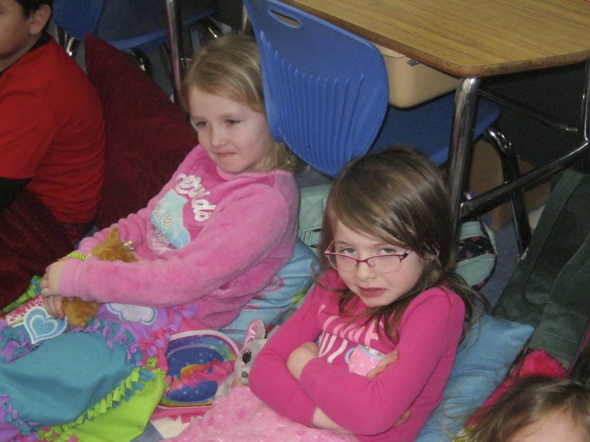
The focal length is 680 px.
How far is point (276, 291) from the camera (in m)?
1.775
